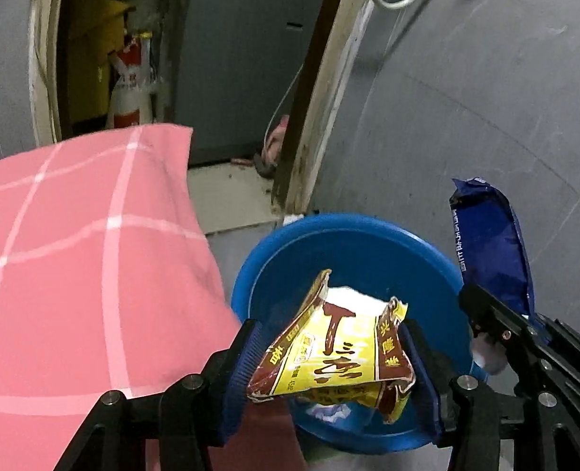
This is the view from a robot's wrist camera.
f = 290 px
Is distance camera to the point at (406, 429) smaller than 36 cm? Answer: Yes
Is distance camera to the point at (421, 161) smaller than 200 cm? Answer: Yes
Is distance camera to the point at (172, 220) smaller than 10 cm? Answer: No
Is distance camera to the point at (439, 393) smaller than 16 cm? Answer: Yes
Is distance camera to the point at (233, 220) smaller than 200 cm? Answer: Yes
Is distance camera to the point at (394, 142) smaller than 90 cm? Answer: Yes
